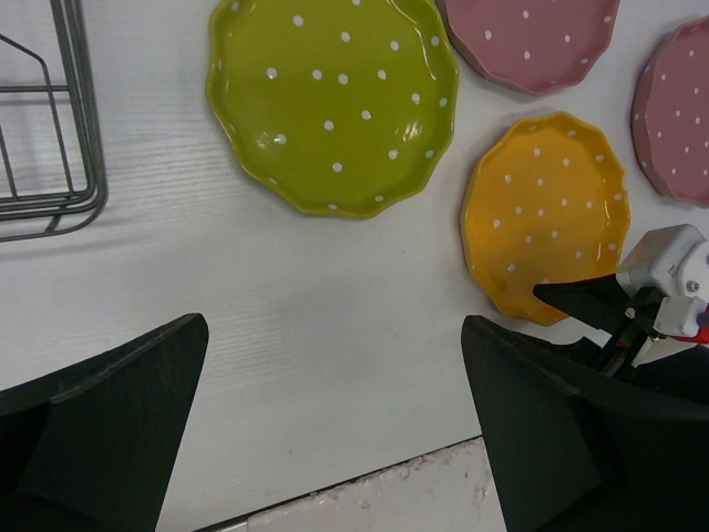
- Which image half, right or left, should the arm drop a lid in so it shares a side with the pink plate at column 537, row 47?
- right
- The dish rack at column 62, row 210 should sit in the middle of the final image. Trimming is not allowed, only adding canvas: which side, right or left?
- left
